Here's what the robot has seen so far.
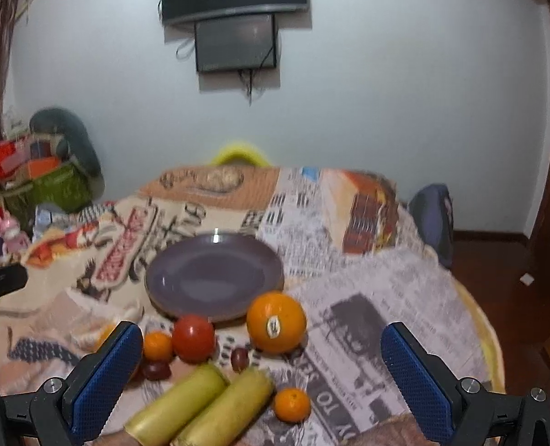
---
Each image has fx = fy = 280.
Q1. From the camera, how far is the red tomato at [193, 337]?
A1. Roughly 257mm from the viewpoint.

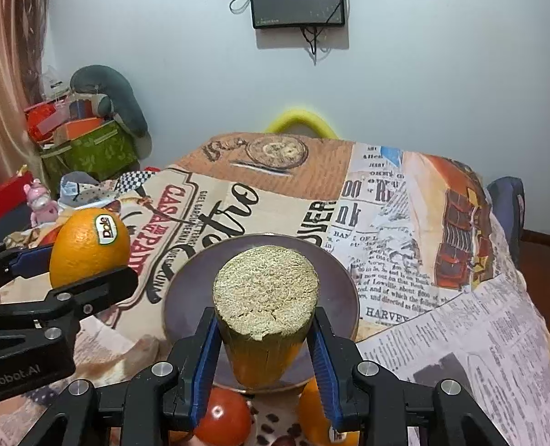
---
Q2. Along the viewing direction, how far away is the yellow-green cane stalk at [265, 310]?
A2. Its depth is about 99mm.

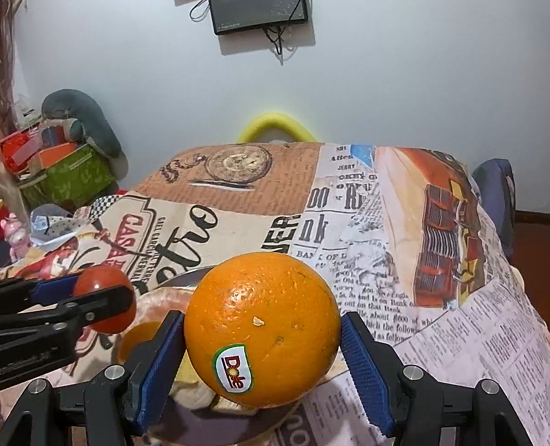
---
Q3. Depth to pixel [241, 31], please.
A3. 1011mm from the camera.

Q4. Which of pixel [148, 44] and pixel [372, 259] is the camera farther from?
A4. Pixel [148, 44].

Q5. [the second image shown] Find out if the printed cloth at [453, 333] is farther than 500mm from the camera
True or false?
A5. false

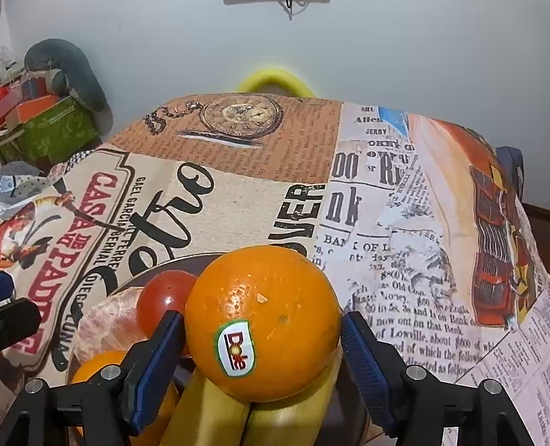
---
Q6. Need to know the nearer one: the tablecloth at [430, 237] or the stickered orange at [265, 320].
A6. The stickered orange is nearer the lens.

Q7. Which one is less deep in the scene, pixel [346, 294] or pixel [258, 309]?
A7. Pixel [258, 309], it seems.

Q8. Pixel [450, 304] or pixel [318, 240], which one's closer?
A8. Looks like pixel [450, 304].

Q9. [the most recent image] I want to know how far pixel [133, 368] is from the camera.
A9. Roughly 70mm from the viewpoint.

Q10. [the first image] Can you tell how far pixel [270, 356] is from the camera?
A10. Approximately 283mm.

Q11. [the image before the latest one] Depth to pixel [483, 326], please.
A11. Close to 212mm.

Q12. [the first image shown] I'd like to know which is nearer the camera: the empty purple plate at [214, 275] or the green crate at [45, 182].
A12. The empty purple plate is closer.

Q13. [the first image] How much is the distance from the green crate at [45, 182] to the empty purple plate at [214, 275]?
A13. Close to 1396mm.

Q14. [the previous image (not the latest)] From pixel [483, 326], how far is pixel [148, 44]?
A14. Approximately 1535mm.

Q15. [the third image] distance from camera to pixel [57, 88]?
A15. Maybe 1217mm.

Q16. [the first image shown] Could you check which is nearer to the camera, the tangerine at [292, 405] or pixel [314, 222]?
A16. That would be the tangerine at [292, 405].

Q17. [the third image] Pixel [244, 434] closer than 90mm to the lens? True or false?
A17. false

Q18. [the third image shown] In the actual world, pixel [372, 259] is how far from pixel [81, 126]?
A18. The distance is about 1562mm.

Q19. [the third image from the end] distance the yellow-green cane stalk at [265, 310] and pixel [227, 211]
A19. I'd say 355mm.

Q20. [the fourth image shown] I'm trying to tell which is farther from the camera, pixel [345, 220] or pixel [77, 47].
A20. Pixel [77, 47], by depth.

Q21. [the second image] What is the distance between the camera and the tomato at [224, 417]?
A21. Roughly 155mm from the viewpoint.

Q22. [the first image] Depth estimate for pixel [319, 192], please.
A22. It's about 632mm away.

